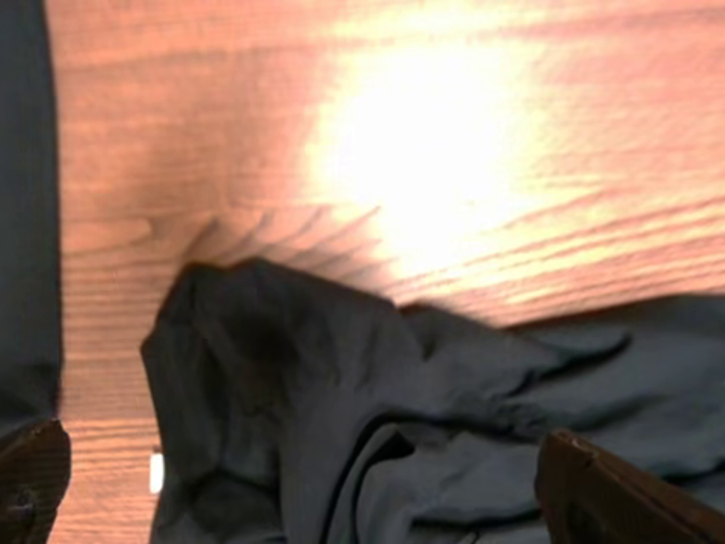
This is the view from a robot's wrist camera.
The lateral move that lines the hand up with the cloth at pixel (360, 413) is 3 cm right.
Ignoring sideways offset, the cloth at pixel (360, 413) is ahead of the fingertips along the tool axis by 16 cm.
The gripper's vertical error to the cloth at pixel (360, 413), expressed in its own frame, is 14 cm down.
